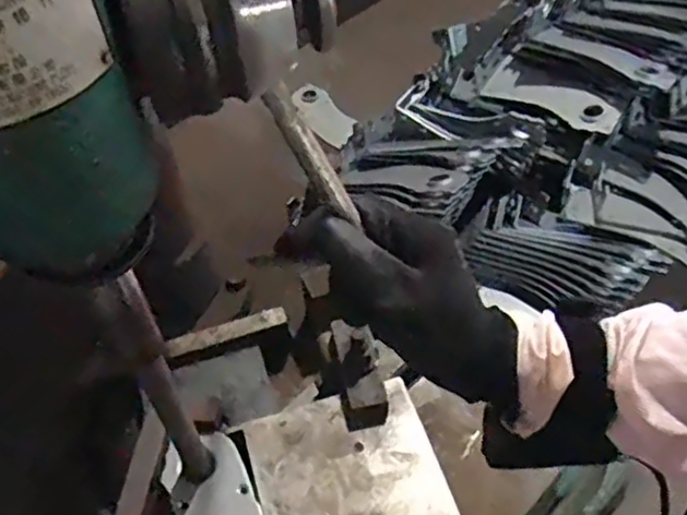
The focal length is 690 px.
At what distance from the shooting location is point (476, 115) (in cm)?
83.2

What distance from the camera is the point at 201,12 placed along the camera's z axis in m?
0.261

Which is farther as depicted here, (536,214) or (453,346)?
(536,214)

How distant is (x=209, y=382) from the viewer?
58.6cm

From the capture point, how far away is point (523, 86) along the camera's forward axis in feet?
2.693

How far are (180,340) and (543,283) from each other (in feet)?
1.201

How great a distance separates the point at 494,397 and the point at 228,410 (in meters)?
0.288

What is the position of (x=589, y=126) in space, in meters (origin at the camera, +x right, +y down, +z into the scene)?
(0.268, -0.144, 0.756)

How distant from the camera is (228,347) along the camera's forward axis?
1.991 ft

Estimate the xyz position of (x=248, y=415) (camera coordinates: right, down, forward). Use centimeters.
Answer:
(-8.1, 13.4, 58.3)

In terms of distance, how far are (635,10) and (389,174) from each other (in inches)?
14.63

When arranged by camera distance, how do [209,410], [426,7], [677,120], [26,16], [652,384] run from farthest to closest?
[426,7] → [677,120] → [209,410] → [652,384] → [26,16]

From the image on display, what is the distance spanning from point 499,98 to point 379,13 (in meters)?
0.305

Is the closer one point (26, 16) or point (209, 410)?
point (26, 16)

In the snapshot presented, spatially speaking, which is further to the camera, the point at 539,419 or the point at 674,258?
the point at 674,258

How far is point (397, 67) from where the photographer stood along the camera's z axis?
102.8 cm

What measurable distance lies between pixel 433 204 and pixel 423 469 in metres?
0.272

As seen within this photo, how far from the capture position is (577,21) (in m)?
0.835

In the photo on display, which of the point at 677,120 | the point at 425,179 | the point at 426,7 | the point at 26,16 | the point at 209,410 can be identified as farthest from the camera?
the point at 426,7

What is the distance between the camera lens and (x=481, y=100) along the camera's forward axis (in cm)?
83.5

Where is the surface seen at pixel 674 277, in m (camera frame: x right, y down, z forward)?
(0.324, 0.020, 0.680)

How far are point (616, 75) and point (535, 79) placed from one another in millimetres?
104

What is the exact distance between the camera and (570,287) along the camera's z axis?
0.695 m
